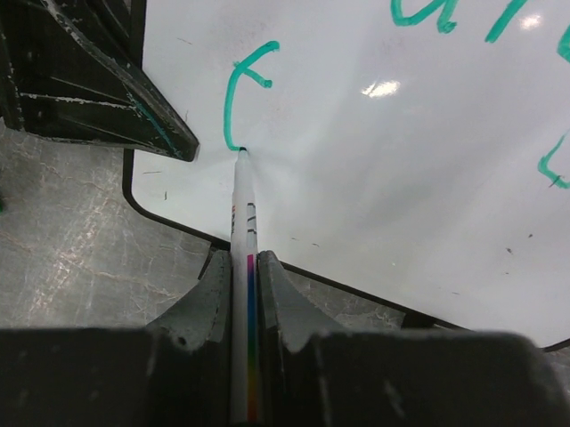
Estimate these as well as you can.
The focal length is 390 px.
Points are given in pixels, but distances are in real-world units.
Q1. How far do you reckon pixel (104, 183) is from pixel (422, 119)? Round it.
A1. 20 cm

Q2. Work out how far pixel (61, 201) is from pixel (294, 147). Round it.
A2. 17 cm

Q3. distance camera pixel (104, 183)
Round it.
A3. 25 cm

